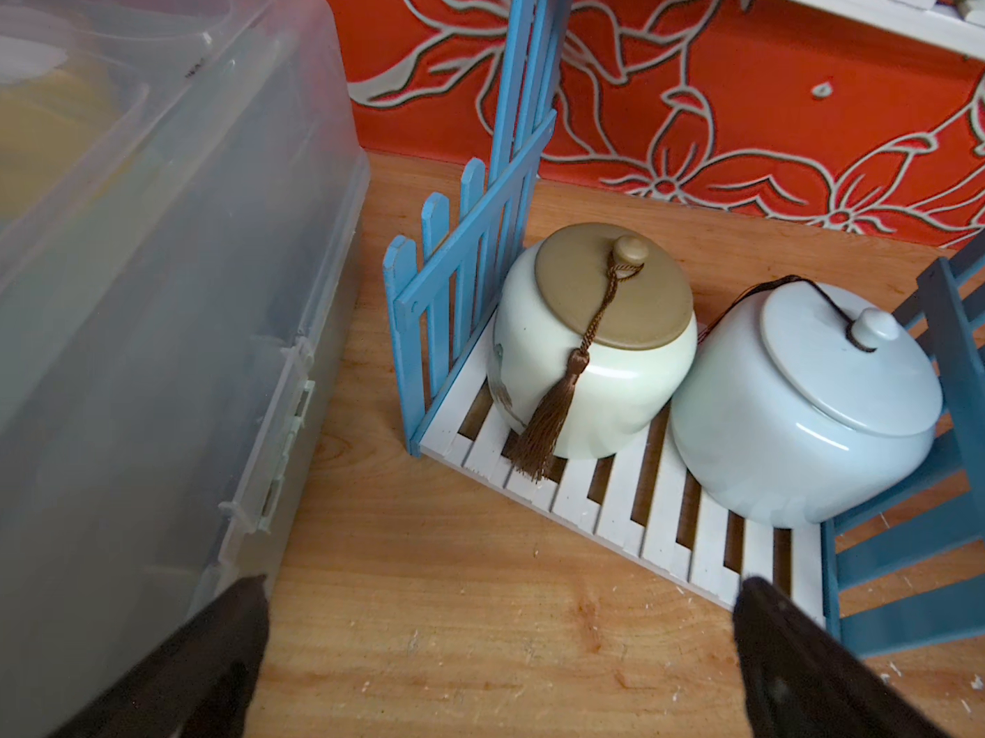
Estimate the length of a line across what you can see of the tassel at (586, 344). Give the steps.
Physical span ≈ 14.1 cm
Edge pixels: (523, 473), (628, 262)
Span in the image = √((628 - 523)² + (473 - 262)²) = 236 px
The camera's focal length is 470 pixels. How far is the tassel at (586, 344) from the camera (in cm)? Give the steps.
Depth = focal length × physical span / span in the image = 470 × 14.1 / 236 = 28.1 cm
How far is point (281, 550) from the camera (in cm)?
26.2
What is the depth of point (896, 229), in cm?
60.0
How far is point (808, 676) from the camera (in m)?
0.069
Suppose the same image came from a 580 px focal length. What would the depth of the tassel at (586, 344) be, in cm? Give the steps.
Depth = focal length × physical span / span in the image = 580 × 14.1 / 236 = 34.7 cm
